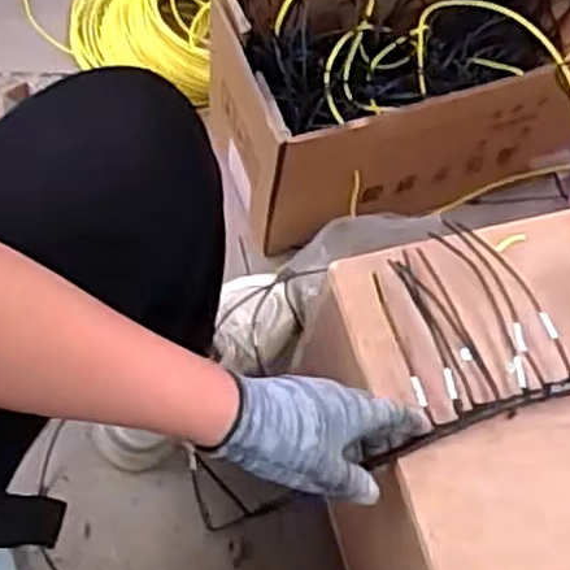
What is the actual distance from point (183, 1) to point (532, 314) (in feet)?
2.204

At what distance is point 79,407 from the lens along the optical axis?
1.573ft

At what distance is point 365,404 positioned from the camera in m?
0.580

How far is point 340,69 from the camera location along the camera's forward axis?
0.898m

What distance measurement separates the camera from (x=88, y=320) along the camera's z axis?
469 mm

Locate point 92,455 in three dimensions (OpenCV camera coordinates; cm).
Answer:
(-19.6, 17.0, 89.5)

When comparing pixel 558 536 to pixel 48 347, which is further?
pixel 558 536

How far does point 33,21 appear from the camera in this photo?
3.479ft

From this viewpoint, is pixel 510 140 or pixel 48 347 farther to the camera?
pixel 510 140

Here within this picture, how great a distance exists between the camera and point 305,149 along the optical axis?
803 millimetres

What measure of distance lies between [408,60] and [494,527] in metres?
0.546

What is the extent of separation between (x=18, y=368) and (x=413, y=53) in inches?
26.03

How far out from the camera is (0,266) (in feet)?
1.438

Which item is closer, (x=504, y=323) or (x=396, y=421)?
(x=396, y=421)

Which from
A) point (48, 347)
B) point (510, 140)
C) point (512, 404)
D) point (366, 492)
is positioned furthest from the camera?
point (510, 140)

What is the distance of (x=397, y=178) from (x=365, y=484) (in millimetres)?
432

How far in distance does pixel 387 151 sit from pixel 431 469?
0.354 metres

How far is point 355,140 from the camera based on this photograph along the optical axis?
818 mm

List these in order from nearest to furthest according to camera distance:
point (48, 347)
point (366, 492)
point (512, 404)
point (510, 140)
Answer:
point (48, 347) < point (366, 492) < point (512, 404) < point (510, 140)

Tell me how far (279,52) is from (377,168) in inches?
6.14

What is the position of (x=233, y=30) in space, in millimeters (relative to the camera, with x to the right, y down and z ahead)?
(-51, -249, 837)

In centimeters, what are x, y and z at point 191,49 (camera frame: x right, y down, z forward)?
(-11.2, -28.1, 102.1)

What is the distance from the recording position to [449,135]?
2.967ft
